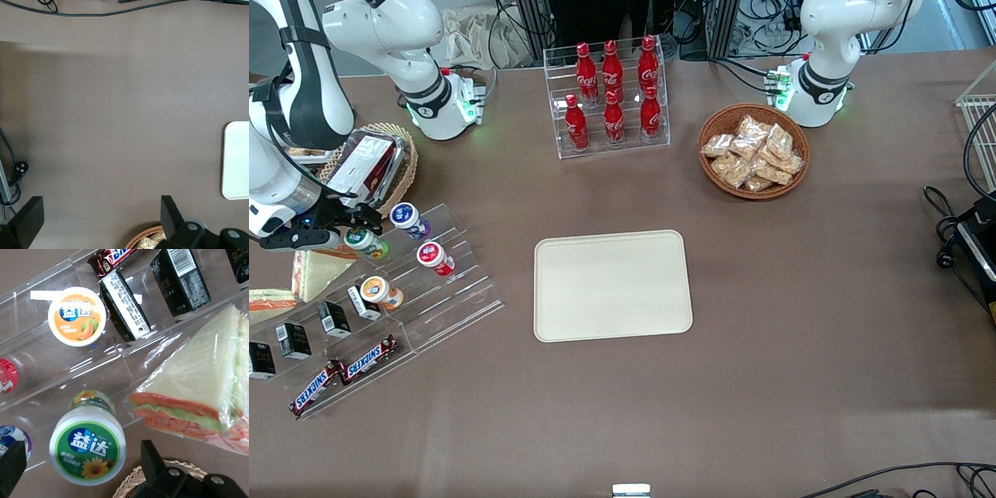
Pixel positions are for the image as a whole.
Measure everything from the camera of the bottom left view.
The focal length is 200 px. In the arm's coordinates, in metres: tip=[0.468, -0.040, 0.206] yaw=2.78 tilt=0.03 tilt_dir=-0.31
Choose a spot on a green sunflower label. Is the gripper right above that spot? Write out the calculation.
Green sunflower label: at (88, 444)
Going straight down, the gripper lands at: (85, 442)
Error right in the picture ≈ 0.004 m
Error up in the picture ≈ 0.007 m
Picture right, in the arm's axes = (cos(yaw), sin(yaw)) = (cos(2.78), sin(2.78)) = (-0.935, 0.354)
Picture up, in the arm's axes = (-sin(yaw), cos(yaw)) = (-0.354, -0.935)
Move = error right * picture right + error up * picture up = 0.004 * (-0.935, 0.354) + 0.007 * (-0.354, -0.935) = (-0.006, -0.005) m
New position = tip + move = (0.468, -0.040) + (-0.006, -0.005) = (0.462, -0.045) m
Distance to move = sqrt((-0.006)^2 + (-0.005)^2) = 0.008 m
Lined up (within 0.02 m)? 0.008 < 0.02, so yes
